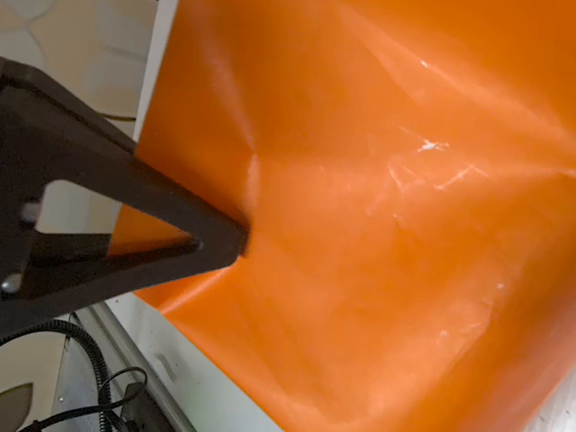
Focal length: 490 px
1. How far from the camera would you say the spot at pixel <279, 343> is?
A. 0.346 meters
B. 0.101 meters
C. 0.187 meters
C
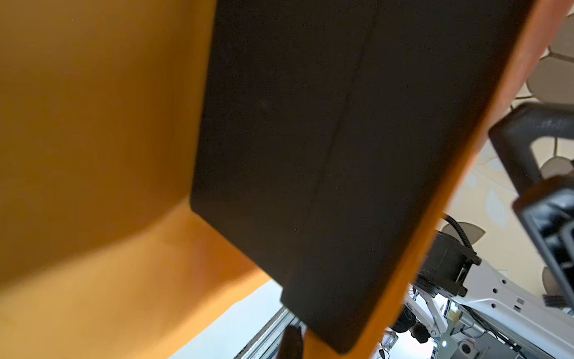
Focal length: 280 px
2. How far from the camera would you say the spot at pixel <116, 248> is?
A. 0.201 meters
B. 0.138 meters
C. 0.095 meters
C
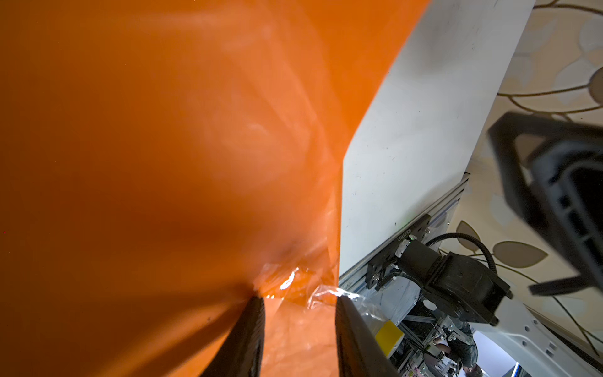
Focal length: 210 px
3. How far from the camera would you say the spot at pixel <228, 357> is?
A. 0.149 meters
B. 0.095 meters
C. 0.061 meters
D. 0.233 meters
C
